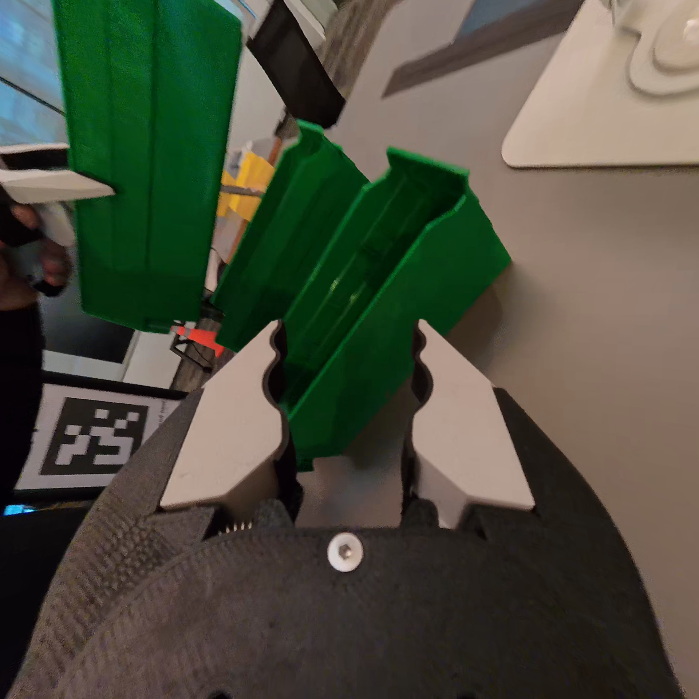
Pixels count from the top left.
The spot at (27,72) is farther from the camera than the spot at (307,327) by 281.9 cm.
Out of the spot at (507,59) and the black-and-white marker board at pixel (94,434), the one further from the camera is the black-and-white marker board at pixel (94,434).
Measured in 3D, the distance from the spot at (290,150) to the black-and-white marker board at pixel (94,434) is 67.9 cm.
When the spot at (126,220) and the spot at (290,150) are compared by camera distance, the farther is the spot at (290,150).
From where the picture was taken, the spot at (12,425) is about 33.7 cm away.
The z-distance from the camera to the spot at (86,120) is 21.4 cm.
